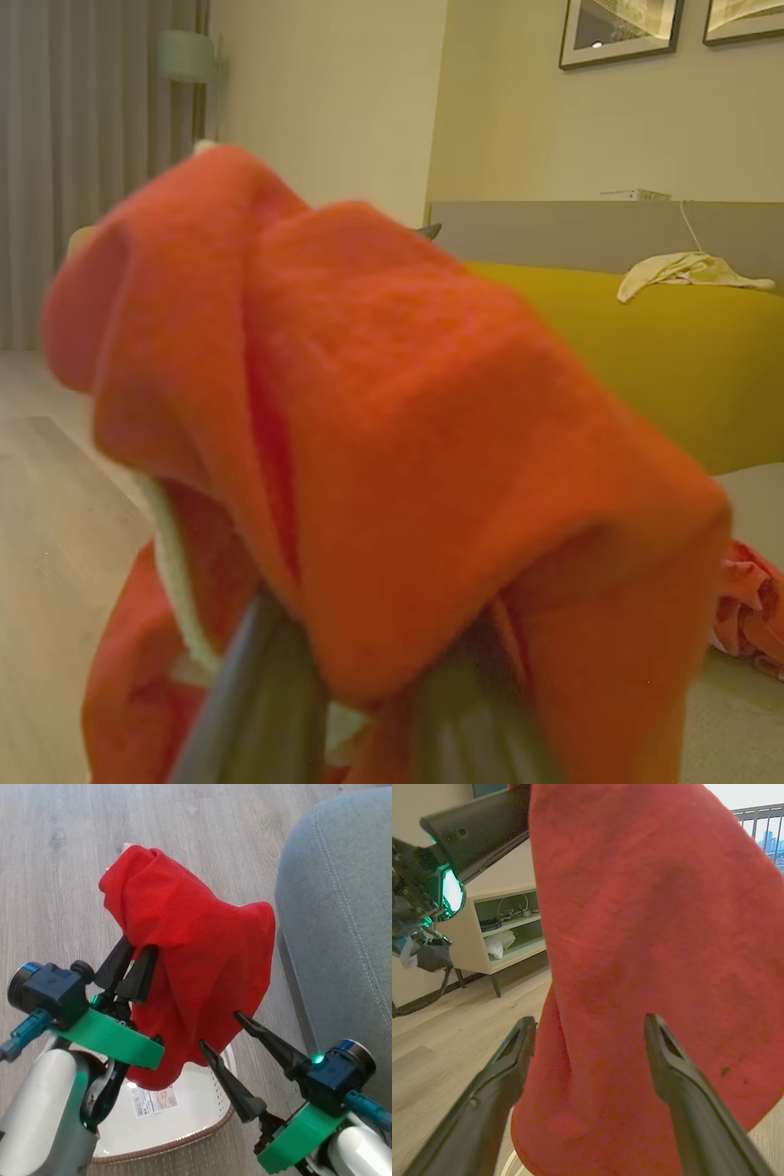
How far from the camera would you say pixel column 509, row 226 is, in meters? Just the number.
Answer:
2.02
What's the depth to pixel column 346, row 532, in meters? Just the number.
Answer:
0.07
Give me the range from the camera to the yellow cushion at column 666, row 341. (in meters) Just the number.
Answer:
1.40
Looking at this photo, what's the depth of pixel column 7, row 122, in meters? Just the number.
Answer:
2.98
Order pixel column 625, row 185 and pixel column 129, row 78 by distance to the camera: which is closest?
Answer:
pixel column 625, row 185
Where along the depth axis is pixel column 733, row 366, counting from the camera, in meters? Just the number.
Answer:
1.31
